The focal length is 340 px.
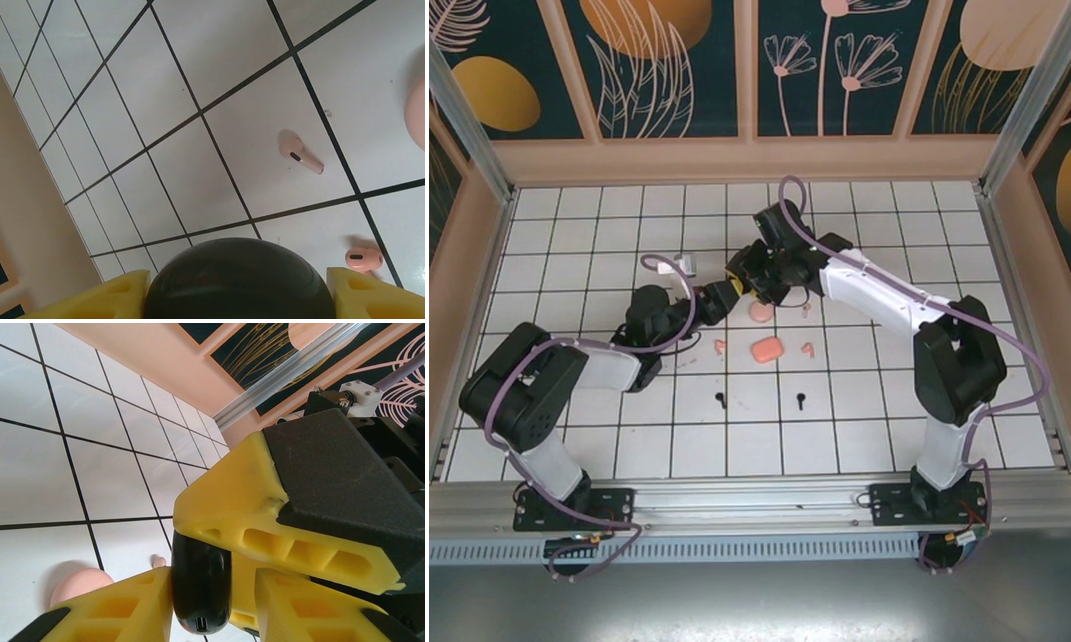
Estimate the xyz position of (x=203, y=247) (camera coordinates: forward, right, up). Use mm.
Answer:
(88, -2, -23)

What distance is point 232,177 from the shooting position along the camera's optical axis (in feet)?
0.926

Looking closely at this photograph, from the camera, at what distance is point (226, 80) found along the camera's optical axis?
0.824 ft

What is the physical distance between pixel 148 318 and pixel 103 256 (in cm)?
50.0

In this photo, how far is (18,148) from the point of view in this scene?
0.620 metres

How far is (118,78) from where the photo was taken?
13.74 inches

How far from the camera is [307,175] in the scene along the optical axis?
22.8 cm

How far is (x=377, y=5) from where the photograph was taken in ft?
0.545

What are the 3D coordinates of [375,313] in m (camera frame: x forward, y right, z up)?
(0.065, 0.033, -0.031)

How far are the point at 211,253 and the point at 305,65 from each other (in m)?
0.156

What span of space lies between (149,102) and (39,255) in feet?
1.385

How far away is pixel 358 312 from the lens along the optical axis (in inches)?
2.55

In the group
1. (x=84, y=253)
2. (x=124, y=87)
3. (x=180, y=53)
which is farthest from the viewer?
(x=84, y=253)

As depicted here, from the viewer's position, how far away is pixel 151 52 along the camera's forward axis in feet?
0.983

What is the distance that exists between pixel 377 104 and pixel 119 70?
252mm

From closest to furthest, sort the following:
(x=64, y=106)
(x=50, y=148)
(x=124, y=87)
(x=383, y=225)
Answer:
(x=383, y=225) → (x=124, y=87) → (x=64, y=106) → (x=50, y=148)

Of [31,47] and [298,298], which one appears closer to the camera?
[298,298]

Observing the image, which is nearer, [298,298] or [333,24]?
[298,298]

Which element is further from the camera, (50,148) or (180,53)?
(50,148)

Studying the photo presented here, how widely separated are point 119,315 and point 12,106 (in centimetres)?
65.2

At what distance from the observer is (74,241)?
617 mm

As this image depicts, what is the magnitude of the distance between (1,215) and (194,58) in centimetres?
49.5

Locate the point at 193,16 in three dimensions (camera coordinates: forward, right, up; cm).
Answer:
(25.4, -1.4, 10.7)
